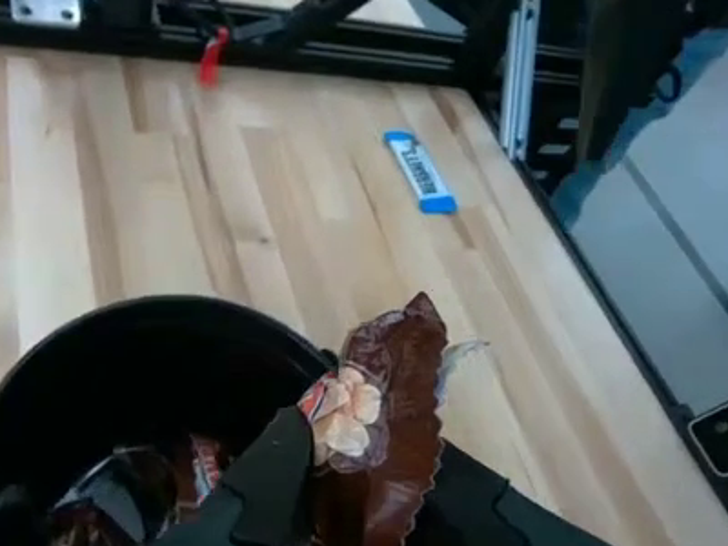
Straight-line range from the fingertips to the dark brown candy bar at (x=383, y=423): 1.0 inches.
